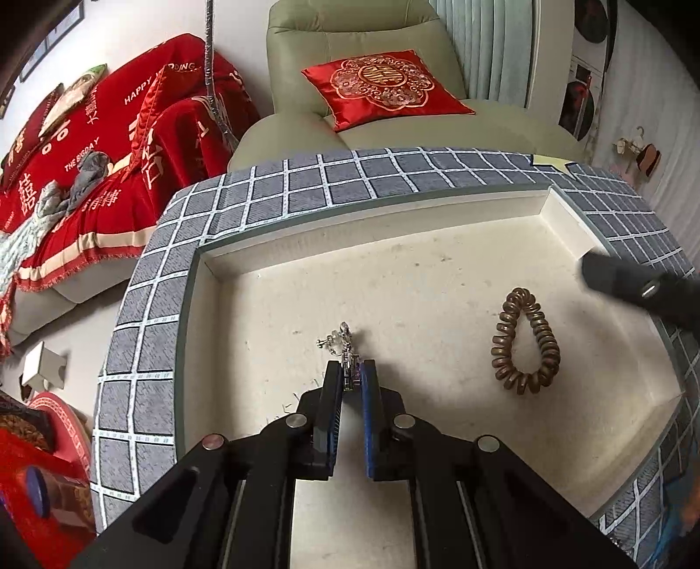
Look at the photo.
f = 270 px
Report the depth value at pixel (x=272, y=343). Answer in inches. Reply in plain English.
The range from the camera to pixel (x=272, y=343) is 5.8 in.

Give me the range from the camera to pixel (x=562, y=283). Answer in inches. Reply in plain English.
From the viewpoint of this photo, pixel (x=562, y=283) is 6.2 in away.

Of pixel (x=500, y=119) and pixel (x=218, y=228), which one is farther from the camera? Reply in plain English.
Between pixel (x=218, y=228) and pixel (x=500, y=119), the more distant from the lens is pixel (x=500, y=119).

